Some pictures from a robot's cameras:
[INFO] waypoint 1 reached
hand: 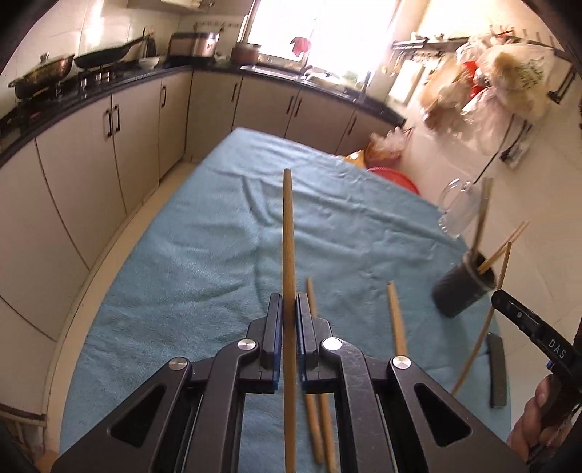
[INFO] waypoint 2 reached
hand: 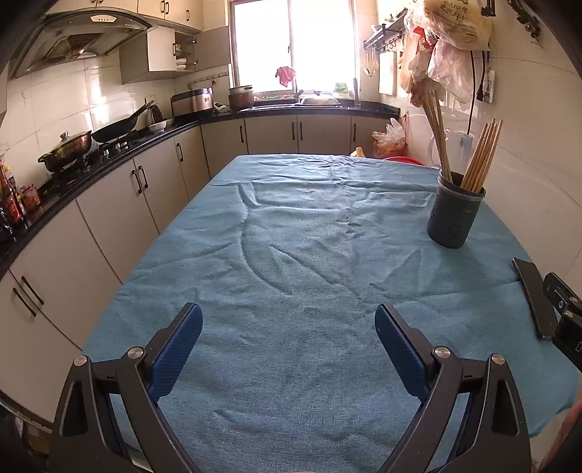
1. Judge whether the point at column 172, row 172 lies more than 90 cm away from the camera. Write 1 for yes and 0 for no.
1
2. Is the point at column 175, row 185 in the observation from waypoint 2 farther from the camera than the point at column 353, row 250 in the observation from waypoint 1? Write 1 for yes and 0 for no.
1
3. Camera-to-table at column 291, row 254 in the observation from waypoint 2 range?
29.0 cm
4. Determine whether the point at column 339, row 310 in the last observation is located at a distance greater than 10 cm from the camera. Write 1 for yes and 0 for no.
1
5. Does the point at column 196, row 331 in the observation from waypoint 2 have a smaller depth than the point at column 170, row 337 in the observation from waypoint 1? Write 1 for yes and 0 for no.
1
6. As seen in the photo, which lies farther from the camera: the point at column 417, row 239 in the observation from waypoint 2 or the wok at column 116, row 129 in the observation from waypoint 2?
the wok at column 116, row 129 in the observation from waypoint 2
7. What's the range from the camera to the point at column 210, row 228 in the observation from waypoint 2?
34.4 cm
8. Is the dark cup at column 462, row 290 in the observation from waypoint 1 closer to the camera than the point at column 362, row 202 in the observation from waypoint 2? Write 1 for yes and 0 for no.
1
